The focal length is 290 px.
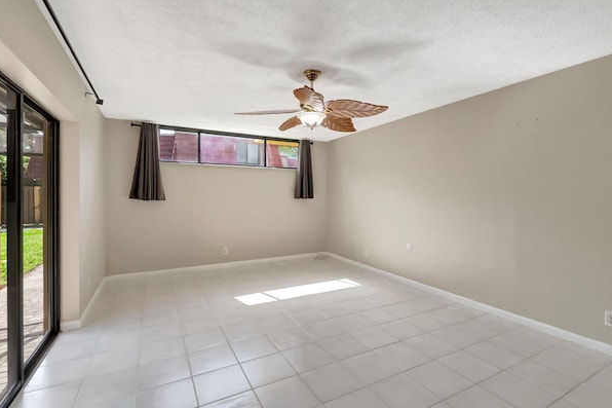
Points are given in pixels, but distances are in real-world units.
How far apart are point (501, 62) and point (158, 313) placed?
13.4ft

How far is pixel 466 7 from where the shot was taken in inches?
67.4

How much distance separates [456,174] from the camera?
11.5 ft

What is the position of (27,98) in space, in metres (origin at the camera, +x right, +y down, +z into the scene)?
(-1.96, -0.74, 2.05)

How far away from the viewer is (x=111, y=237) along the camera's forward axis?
4362 millimetres

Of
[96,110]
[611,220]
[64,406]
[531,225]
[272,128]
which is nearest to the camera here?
[64,406]

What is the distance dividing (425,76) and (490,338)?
2473 millimetres

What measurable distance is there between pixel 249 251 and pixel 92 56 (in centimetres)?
367

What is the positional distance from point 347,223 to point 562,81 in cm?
357

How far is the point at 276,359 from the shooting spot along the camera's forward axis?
7.61ft

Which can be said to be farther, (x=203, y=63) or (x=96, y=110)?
(x=96, y=110)

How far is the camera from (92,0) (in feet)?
5.46

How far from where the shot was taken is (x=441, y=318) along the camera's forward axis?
3086 millimetres

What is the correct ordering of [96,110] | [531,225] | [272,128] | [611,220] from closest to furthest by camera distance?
[611,220] < [531,225] < [96,110] < [272,128]

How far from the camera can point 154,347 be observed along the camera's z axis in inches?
98.1

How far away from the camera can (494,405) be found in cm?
181

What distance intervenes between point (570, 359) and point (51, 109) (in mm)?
4592

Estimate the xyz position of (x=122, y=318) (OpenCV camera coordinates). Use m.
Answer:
(-1.92, 1.19, 3.09)

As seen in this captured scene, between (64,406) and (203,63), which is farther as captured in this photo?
(203,63)

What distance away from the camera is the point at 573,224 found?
256cm

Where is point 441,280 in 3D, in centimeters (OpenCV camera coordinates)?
(172, 96, 372)

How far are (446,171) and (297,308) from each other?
246 centimetres

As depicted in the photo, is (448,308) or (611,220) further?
(448,308)
